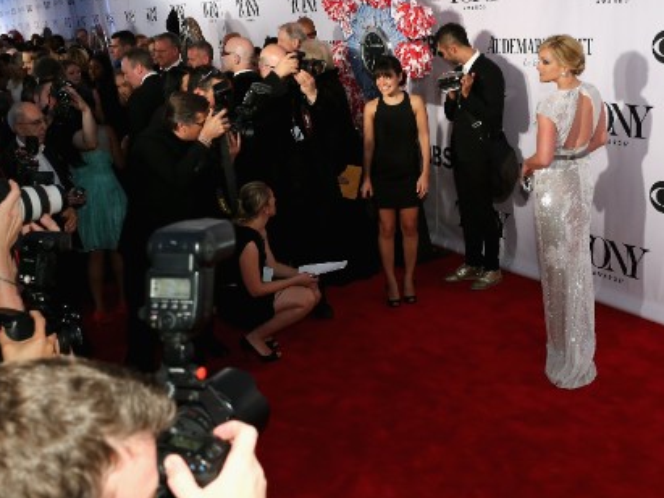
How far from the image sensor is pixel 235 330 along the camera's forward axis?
5032 mm

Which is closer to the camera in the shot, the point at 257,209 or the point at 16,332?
the point at 16,332

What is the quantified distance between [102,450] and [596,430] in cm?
299

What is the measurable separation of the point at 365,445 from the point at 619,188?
2.12 meters

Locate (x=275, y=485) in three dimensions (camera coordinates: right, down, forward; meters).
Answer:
(-0.21, 0.90, 3.35)

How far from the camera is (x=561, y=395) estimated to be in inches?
155

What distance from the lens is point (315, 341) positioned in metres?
4.68

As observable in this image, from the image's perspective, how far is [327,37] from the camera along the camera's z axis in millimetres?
7022

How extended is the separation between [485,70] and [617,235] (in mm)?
1152

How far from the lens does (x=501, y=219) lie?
573 centimetres

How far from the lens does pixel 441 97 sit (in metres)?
5.91

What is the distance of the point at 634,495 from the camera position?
10.4 ft

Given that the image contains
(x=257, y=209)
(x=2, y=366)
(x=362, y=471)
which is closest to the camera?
(x=2, y=366)

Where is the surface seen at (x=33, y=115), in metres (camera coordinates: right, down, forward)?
(-1.50, -0.67, 4.36)

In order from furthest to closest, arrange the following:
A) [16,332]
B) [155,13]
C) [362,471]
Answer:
1. [155,13]
2. [362,471]
3. [16,332]

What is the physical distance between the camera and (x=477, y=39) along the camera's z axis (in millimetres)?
5526

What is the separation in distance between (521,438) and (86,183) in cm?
279

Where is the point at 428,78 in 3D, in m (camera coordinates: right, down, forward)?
(0.65, -1.14, 6.01)

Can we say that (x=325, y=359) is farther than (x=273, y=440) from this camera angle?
Yes

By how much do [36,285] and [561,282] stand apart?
2.44 m

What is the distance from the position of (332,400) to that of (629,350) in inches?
58.3

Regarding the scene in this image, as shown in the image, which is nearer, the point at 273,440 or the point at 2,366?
the point at 2,366

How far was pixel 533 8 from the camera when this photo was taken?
511 cm
